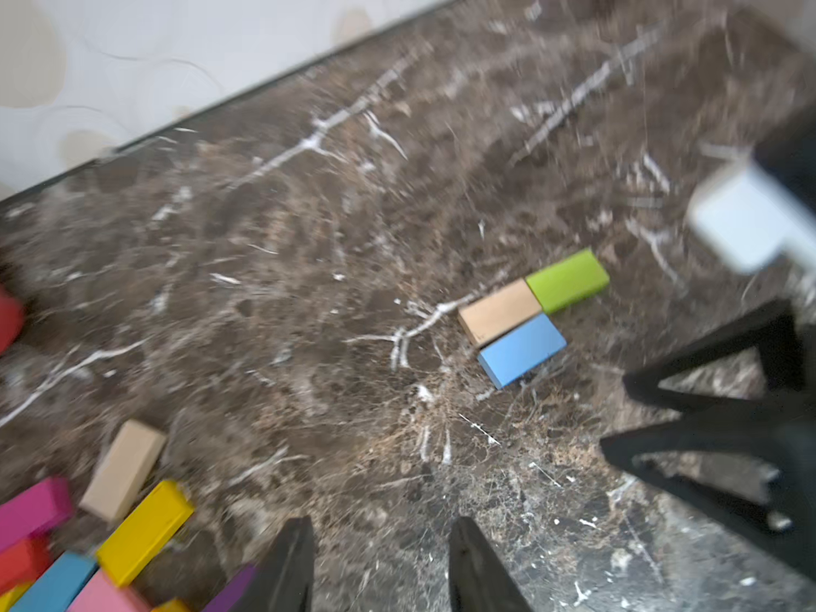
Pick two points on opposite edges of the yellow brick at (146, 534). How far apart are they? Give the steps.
True span ~ 3.2 cm
Endpoints: (127, 517), (161, 548)
Span in the image = sqrt((161 - 127)**2 + (548 - 517)**2) = 46 px
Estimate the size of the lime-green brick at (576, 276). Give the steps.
True span ~ 6.0 cm
Endpoints: (536, 296), (601, 265)
Span in the image = sqrt((601 - 536)**2 + (296 - 265)**2) = 72 px
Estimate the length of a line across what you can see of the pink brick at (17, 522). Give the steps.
True span ~ 2.9 cm
Endpoints: (6, 502), (26, 537)
Span in the image = sqrt((26 - 6)**2 + (537 - 502)**2) = 40 px
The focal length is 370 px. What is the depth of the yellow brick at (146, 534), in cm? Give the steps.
Depth = focal length * true span / span in the image = 370 * 3.2 / 46 = 25.7 cm
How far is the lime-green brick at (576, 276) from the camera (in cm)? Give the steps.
Depth = focal length * true span / span in the image = 370 * 6.0 / 72 = 30.8 cm
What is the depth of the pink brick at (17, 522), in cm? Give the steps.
Depth = focal length * true span / span in the image = 370 * 2.9 / 40 = 26.8 cm
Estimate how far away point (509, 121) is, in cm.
37.5
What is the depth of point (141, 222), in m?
0.36
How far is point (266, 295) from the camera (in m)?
0.33
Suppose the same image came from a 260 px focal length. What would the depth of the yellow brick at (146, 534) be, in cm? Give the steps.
Depth = focal length * true span / span in the image = 260 * 3.2 / 46 = 18.1 cm
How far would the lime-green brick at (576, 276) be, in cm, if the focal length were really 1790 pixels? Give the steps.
Depth = focal length * true span / span in the image = 1790 * 6.0 / 72 = 149.2 cm
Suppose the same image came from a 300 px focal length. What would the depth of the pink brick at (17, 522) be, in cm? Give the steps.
Depth = focal length * true span / span in the image = 300 * 2.9 / 40 = 21.8 cm
